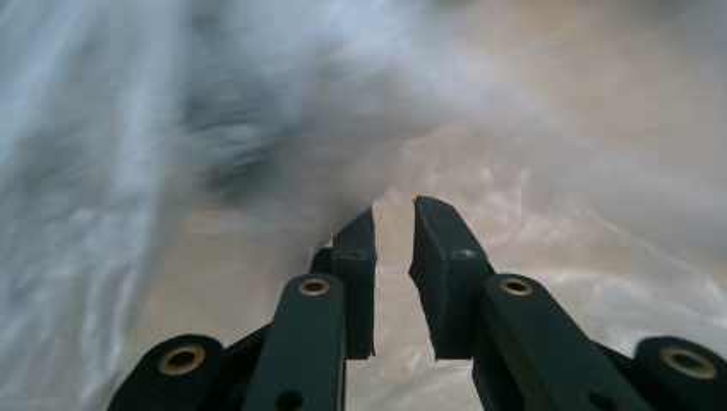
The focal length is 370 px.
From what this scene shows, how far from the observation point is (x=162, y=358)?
0.056m

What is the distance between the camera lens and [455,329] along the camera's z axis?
3.01 inches

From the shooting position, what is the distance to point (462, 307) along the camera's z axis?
7.5cm

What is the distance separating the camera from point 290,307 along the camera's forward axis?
6.6 centimetres

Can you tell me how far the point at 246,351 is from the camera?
0.212 ft

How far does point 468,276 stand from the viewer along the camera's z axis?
74mm

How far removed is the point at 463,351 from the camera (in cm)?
7.9

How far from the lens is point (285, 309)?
0.065 m

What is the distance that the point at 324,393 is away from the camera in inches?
1.96
